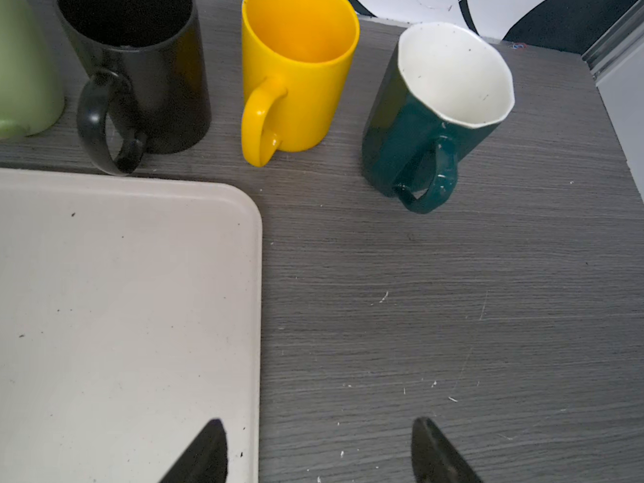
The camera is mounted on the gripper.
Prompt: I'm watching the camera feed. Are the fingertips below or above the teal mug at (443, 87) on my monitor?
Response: below

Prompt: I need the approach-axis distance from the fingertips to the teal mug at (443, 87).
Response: 0.217 m

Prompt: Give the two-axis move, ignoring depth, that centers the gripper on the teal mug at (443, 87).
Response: right: 0.100 m and up: 0.076 m

